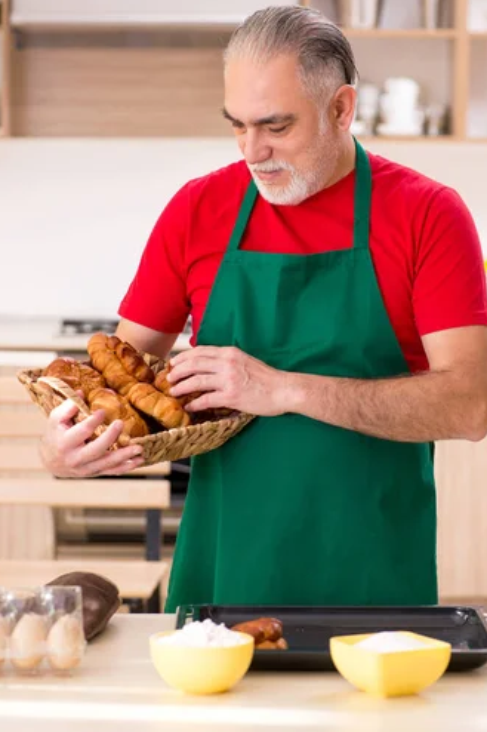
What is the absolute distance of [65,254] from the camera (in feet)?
16.7

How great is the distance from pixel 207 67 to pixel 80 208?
727 mm

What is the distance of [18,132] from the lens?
501cm

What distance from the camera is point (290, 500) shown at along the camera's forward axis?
1955 mm

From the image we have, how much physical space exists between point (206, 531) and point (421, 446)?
0.36 metres

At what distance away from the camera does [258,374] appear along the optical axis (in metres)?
1.87

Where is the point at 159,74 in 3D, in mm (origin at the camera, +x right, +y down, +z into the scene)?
(-321, -1106, 4991)

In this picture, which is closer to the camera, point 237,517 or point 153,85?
point 237,517

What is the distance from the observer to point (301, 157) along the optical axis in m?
1.94

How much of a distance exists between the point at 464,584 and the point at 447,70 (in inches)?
75.3

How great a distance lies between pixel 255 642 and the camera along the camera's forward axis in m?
1.53

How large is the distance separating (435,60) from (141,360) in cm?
334

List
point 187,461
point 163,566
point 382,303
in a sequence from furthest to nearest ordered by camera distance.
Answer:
point 187,461 > point 163,566 > point 382,303

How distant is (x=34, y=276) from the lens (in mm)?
5105

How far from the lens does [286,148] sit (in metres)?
1.92

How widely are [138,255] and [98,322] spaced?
41 cm

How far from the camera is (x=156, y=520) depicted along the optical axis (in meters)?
3.31

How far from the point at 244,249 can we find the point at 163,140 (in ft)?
9.34

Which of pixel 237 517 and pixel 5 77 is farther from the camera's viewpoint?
pixel 5 77

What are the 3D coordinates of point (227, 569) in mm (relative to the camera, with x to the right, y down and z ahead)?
(-25, 307, 1984)

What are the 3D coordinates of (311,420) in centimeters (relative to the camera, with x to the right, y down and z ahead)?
(10, 8, 195)

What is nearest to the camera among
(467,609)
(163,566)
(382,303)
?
(467,609)

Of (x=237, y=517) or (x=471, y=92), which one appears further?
(x=471, y=92)
